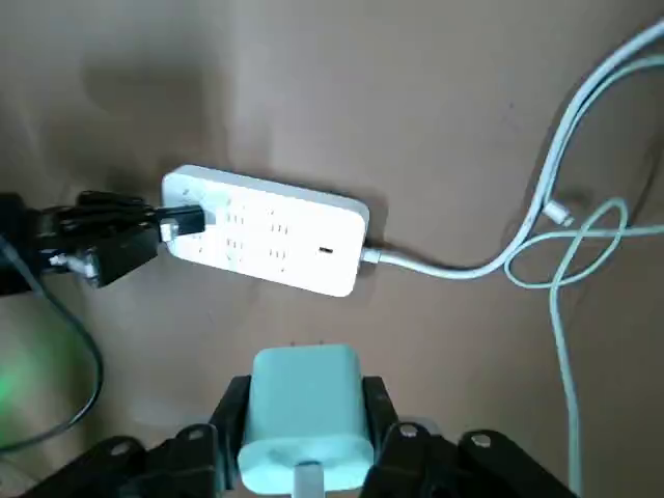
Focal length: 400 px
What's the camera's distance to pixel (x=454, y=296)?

37.8 centimeters

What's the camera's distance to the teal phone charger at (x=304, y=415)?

12.6 centimeters

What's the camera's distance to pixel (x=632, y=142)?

28.9 centimeters

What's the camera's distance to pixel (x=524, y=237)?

33.1 centimeters

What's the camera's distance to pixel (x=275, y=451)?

12.1 centimeters

